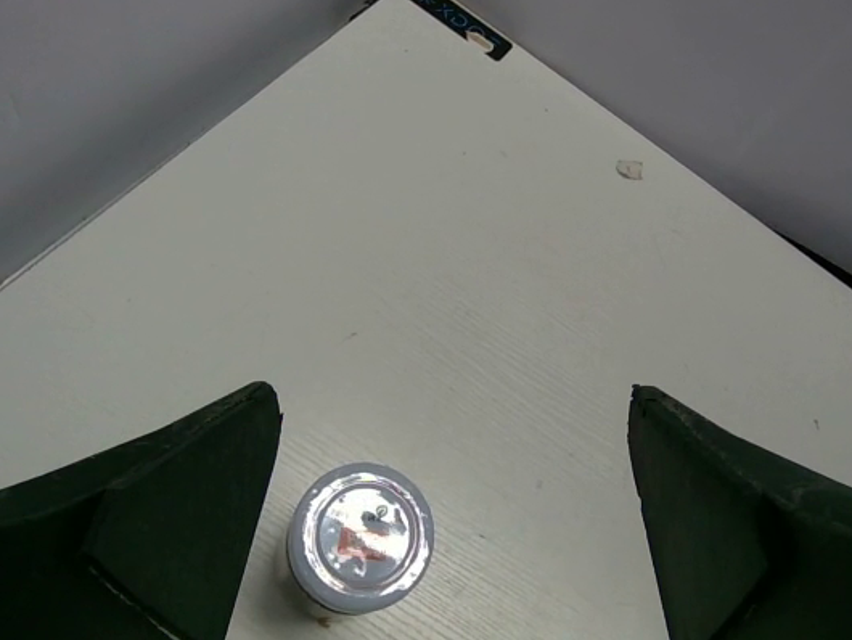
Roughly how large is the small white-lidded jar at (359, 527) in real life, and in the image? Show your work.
Physical size ≈ 6.1 cm
Edges: (359, 463), (359, 615)
Size in the image = 615 − 463 = 152 px
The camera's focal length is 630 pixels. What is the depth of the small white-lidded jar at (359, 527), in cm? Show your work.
Distance = focal length × physical size / size in the image = 630 × 6.1 / 152 = 25.3 cm
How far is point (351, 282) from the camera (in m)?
0.423
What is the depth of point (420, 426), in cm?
39.5
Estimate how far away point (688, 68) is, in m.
0.553
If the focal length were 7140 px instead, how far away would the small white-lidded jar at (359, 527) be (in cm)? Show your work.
Distance = focal length × physical size / size in the image = 7140 × 6.1 / 152 = 286.5 cm
